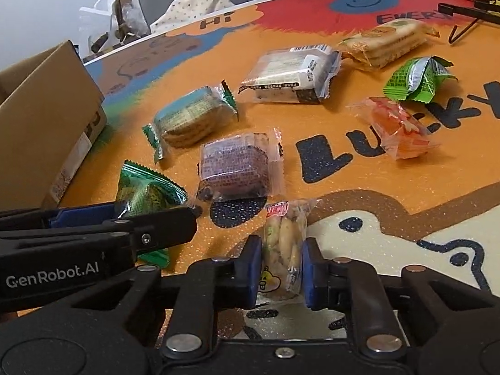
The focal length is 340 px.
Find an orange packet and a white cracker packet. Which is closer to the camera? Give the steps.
Orange packet: at (398, 131), depth ≈ 19.2 cm
White cracker packet: at (291, 76), depth ≈ 26.1 cm
Depths: 19.2 < 26.1
Closer to the camera: orange packet
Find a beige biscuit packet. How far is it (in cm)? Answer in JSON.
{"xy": [384, 41], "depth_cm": 27.8}
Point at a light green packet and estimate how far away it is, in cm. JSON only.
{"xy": [417, 81], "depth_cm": 22.4}
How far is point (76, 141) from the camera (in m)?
0.27
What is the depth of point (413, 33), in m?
0.29
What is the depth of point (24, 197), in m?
0.20
